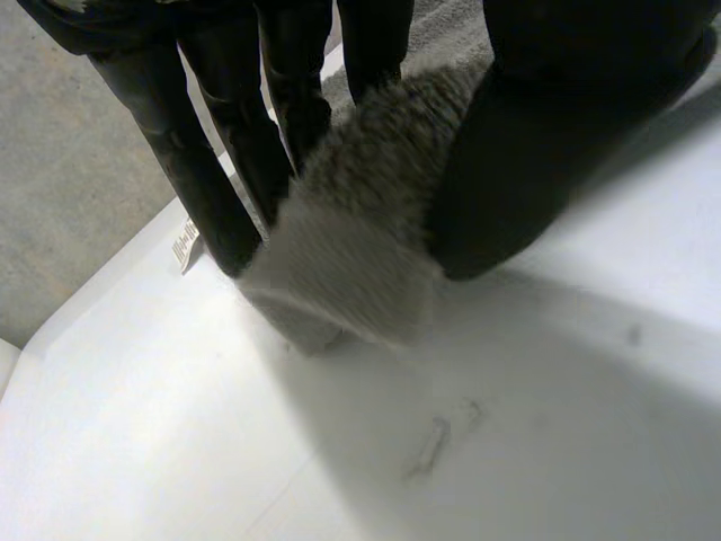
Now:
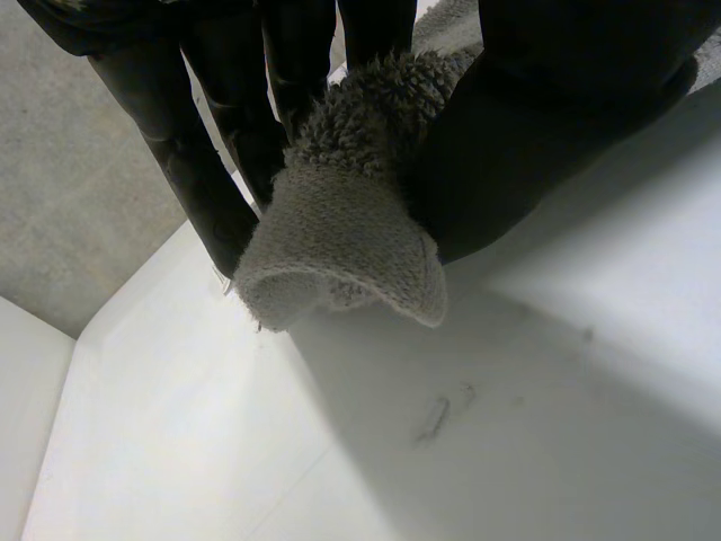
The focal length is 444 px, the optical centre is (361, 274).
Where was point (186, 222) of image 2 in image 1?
[149, 223]
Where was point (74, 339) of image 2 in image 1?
[20, 349]
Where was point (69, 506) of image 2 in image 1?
out of view
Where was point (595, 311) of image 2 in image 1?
[636, 306]
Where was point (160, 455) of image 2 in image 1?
[95, 486]
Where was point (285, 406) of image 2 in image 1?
[243, 426]
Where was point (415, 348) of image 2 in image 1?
[402, 355]
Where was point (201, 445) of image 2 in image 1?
[142, 474]
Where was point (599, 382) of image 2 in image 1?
[654, 398]
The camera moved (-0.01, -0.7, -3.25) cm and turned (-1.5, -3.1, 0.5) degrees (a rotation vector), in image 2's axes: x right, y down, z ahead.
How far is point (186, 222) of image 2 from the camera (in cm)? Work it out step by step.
Same point in image 1: (149, 223)
Lens distortion: small
Corrected for the turn = (149, 223) rotated by (1.5, 3.1, -0.5) degrees = (177, 214)
Disparity in x = 177 - 186 = -9 px, too small to triangulate
Depth ≈ 62.0 cm
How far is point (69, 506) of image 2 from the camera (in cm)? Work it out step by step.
Same point in image 1: out of view, so can't triangulate
Depth ≈ 29.0 cm
